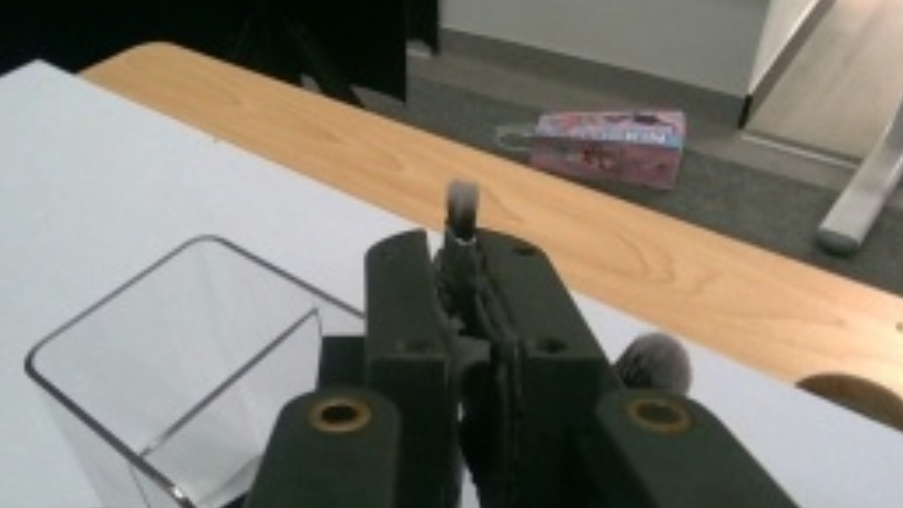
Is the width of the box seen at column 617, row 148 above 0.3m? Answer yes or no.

No

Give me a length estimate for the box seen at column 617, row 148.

It's about 0.27m long.

